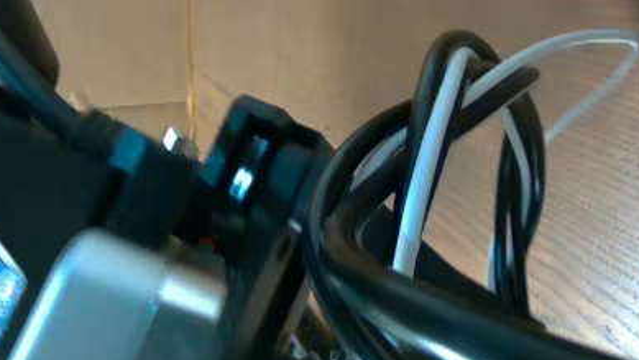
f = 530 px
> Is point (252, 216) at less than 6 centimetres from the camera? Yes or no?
No.
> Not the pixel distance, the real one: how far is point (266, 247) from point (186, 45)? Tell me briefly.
distance from point (266, 247) to point (186, 45) is roughly 84.6 centimetres
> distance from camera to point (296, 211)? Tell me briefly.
The z-distance from the camera to point (296, 211) is 13.8 centimetres.
